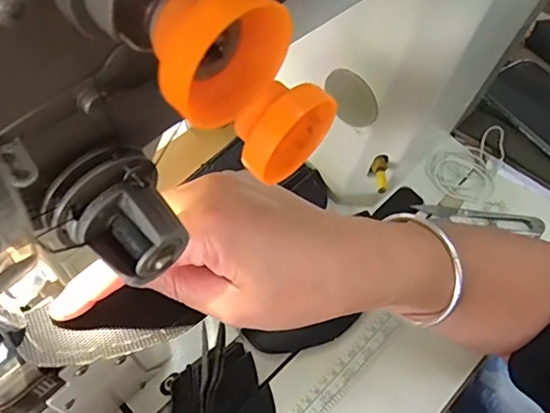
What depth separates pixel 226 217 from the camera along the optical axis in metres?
0.213

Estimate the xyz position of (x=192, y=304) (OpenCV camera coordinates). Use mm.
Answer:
(-37, 44, 232)

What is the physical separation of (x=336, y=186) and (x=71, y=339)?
0.950ft

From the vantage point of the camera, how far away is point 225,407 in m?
0.386

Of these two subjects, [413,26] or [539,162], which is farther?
[539,162]

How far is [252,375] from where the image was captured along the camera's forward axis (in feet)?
1.320

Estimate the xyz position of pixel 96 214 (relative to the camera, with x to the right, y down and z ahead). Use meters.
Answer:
(-0.041, 0.002, 0.118)

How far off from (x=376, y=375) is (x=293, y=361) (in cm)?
6.6

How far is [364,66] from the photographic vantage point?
34.3 centimetres

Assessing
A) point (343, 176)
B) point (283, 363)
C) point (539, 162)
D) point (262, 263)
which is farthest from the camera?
point (539, 162)

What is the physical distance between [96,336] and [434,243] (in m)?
0.175

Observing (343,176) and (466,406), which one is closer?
(343,176)

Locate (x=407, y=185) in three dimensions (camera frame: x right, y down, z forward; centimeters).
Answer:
(13.1, -2.1, 50.5)

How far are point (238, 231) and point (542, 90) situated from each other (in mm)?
474

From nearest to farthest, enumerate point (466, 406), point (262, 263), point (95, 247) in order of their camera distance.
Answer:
point (95, 247), point (262, 263), point (466, 406)

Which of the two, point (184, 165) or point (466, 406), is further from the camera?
point (466, 406)

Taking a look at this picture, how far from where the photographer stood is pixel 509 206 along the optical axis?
49.1cm

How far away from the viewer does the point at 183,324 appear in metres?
0.236

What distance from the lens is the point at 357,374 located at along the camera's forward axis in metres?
0.403

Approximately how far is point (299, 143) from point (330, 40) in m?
0.253

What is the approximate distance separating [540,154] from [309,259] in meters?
0.380

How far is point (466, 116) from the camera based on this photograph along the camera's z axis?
1.719 ft

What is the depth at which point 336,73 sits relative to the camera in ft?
1.196
